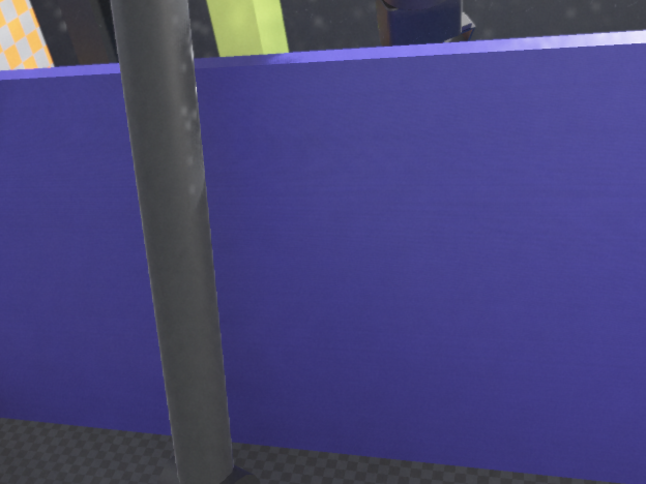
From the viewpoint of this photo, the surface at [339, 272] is 61 centimetres away.
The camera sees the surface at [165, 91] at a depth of 44 centimetres.
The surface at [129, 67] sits 44 centimetres from the camera.
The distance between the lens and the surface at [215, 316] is 53 centimetres.
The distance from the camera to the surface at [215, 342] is 53 centimetres.
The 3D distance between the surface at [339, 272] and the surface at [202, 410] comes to 16 centimetres.
